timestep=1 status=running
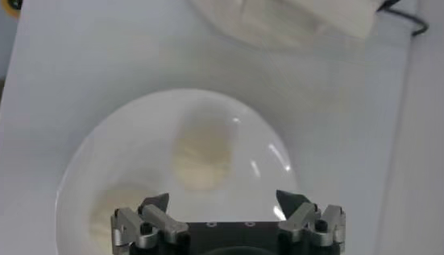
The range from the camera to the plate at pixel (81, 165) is 0.30 meters.
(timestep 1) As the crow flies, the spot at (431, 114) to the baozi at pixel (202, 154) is 0.40 meters.
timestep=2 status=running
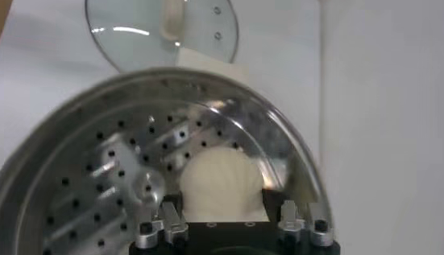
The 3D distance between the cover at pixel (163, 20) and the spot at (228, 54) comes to 0.13 meters.
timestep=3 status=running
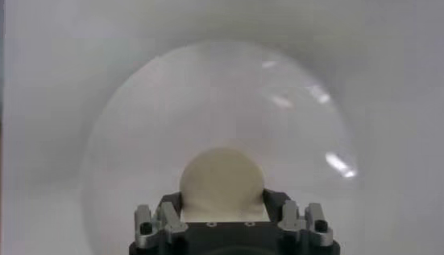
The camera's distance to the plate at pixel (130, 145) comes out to 0.27 meters.
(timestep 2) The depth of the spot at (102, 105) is 0.25 meters.
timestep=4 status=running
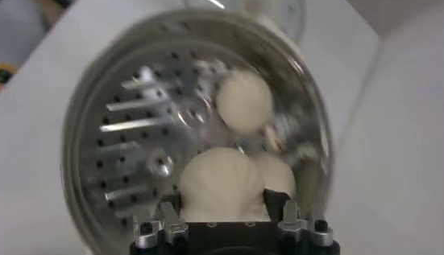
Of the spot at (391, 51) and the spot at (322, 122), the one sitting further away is the spot at (391, 51).
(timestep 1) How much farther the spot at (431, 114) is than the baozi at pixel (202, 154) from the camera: 0.10 meters.
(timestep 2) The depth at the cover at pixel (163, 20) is 0.48 meters.
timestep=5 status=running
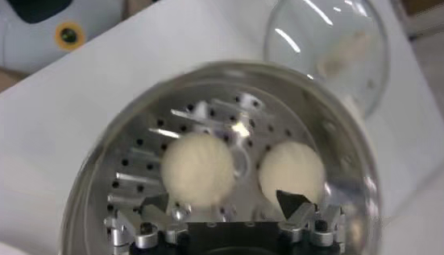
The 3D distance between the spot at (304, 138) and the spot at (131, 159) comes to 0.20 meters.
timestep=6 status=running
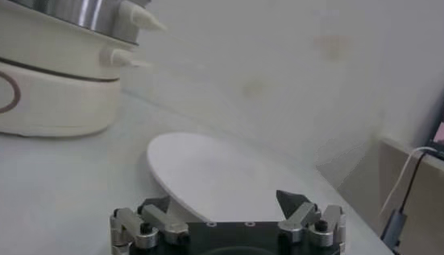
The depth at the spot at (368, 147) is 0.78 meters.
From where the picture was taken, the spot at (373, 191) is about 0.80 meters away.
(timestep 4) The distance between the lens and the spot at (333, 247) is 0.15 meters.
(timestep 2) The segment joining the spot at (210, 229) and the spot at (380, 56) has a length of 0.46 meters.
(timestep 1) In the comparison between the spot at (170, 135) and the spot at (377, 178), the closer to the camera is the spot at (170, 135).
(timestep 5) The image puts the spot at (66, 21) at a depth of 0.83 meters.
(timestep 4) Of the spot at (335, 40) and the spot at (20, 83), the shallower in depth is the spot at (20, 83).
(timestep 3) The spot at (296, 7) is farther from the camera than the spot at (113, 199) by 0.05 meters.
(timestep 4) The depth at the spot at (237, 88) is 0.33 meters.
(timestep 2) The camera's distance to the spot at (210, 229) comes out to 0.16 meters.
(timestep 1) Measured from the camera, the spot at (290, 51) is 0.41 meters away.
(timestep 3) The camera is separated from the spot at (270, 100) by 0.30 meters.
